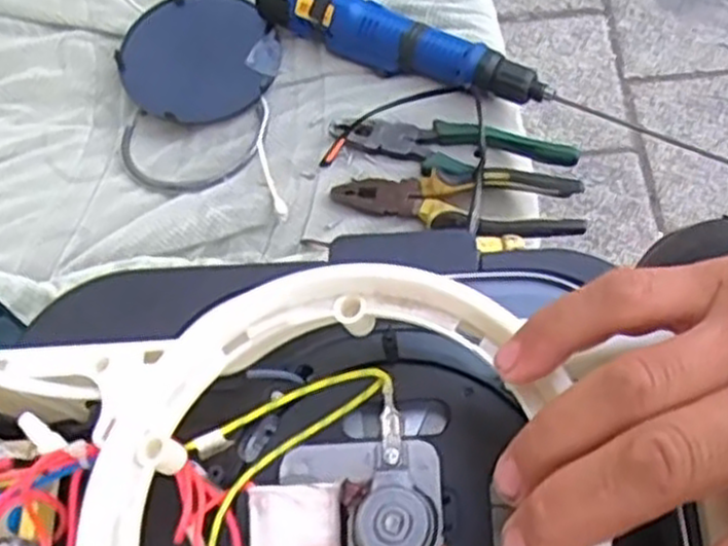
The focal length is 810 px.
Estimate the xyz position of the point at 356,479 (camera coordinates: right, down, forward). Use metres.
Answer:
(-0.002, 0.076, 0.303)

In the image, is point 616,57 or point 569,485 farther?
point 616,57

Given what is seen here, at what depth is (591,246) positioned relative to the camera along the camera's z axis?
1002mm

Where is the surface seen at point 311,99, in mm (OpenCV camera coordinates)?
(-46, -152, 705)

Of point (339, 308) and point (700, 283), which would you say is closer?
point (700, 283)

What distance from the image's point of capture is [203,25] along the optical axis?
0.746m

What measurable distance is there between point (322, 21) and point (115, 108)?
200mm

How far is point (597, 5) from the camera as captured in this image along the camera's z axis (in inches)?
44.60

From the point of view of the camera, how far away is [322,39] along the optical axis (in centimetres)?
70.1

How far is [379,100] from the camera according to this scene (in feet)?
2.218

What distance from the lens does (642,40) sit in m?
1.108

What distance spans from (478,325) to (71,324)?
24.5cm

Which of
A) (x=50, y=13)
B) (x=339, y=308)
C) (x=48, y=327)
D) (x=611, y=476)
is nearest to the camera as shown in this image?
(x=611, y=476)

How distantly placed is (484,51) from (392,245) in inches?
11.03

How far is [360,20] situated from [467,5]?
0.329 feet

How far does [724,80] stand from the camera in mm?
1080

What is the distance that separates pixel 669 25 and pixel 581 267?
85.7 centimetres

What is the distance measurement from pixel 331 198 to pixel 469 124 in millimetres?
125

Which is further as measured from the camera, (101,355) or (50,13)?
(50,13)

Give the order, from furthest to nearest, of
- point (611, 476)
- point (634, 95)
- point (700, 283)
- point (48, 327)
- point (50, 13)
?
1. point (634, 95)
2. point (50, 13)
3. point (48, 327)
4. point (700, 283)
5. point (611, 476)

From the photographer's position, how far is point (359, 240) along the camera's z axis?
0.427 m

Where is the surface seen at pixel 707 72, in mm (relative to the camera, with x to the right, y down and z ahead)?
(482, -281, 1086)

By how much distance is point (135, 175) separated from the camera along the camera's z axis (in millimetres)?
694
